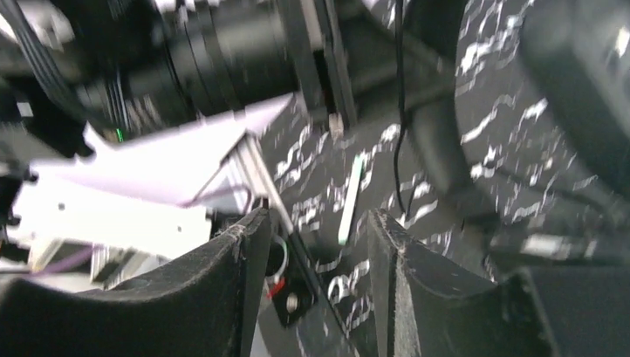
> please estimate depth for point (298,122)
Seen from the camera, point (298,122) lies at a depth of 69.4 cm.
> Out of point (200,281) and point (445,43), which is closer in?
Between point (200,281) and point (445,43), the one more in the foreground is point (200,281).
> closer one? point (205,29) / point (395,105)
Between point (205,29) and point (395,105), the one that comes first in depth is point (205,29).
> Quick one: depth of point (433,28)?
The depth of point (433,28) is 21.1 cm.
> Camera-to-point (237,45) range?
Looking through the camera, point (237,45) is about 18.8 cm away.
